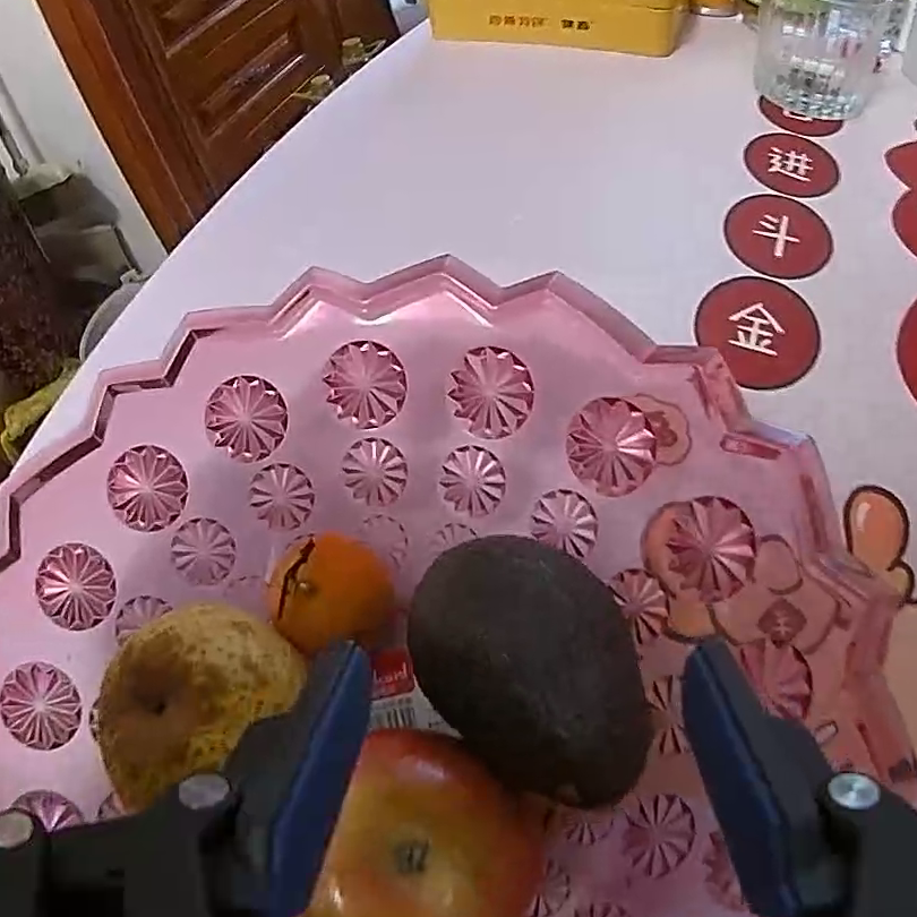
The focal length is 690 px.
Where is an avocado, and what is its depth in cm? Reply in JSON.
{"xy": [520, 637], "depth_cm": 16.0}
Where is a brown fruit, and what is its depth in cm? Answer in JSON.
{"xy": [193, 678], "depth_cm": 15.7}
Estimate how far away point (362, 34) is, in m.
1.392
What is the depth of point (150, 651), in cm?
16.2
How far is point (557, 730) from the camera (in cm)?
14.7
